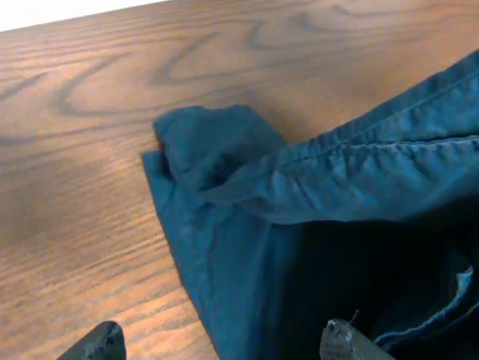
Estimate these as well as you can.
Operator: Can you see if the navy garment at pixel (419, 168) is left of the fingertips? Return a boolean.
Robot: false
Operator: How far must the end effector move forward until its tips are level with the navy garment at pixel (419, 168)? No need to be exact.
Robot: Looks like 12 centimeters.
